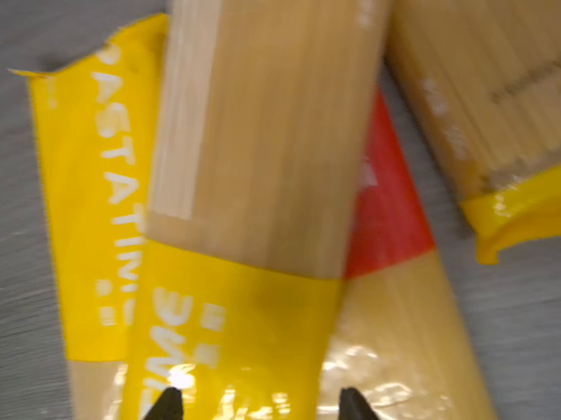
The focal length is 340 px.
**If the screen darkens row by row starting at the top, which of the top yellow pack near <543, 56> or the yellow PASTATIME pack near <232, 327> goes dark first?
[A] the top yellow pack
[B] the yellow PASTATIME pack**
A

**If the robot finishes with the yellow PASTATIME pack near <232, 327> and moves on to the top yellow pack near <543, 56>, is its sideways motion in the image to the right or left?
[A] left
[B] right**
B

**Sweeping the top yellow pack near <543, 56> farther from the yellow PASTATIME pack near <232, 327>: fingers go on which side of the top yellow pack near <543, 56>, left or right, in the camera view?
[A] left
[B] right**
A

